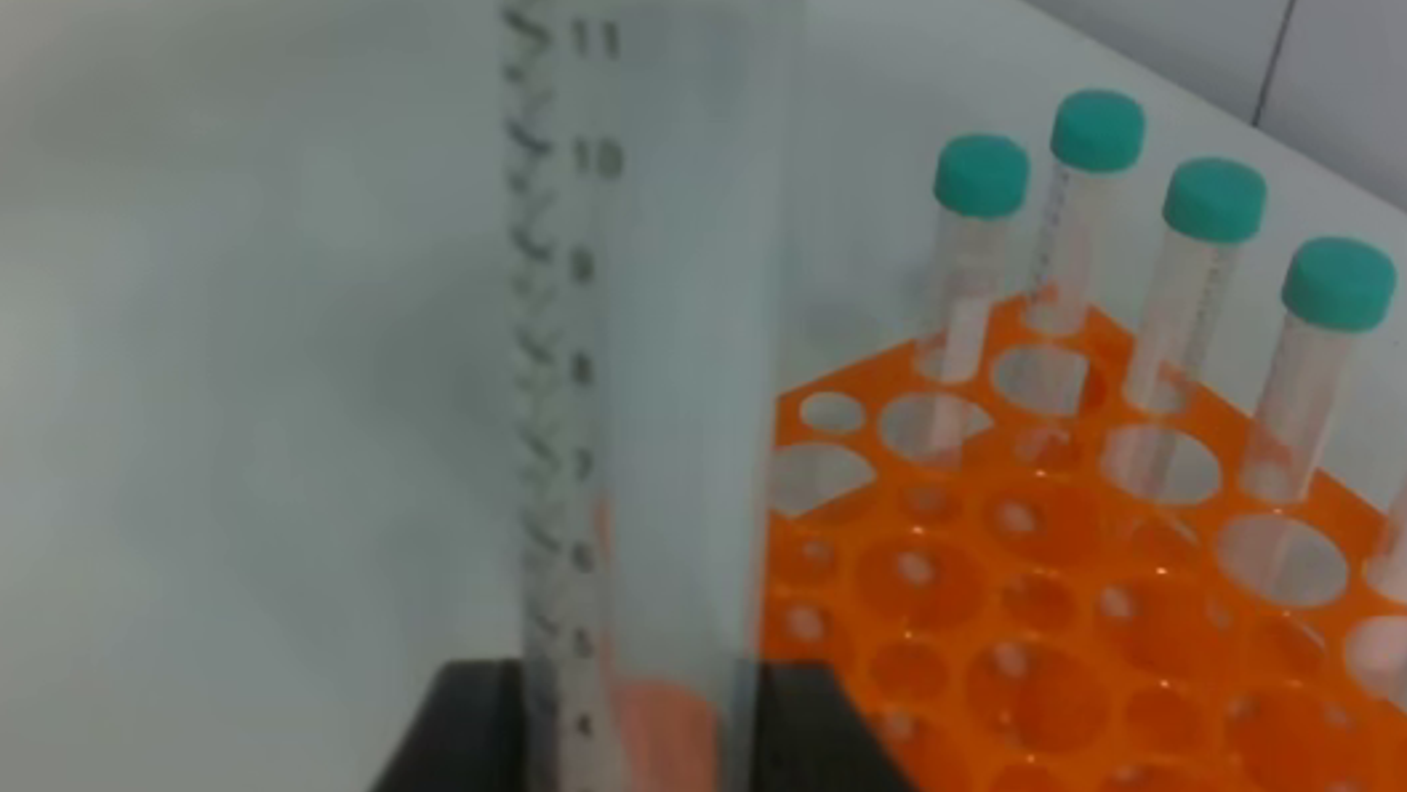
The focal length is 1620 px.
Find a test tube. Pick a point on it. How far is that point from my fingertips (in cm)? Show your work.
Where the fingertips would meet: pixel (617, 764), depth ~ 12.0 cm
Test tube: pixel (1339, 286), depth ~ 37.6 cm
Forward = object depth - fingertip depth = 37.6 - 12.0 = 25.6 cm
Right of the fingertips ~ 17.1 cm
Down from the fingertips ~ -4.7 cm
Distance = sqrt(forward**2 + right**2 + down**2) = sqrt(25.6**2 + 17.1**2 + (-4.7)**2) = 31.1 cm
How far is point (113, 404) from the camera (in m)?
0.48
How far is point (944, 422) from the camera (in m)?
0.43
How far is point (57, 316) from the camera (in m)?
0.52
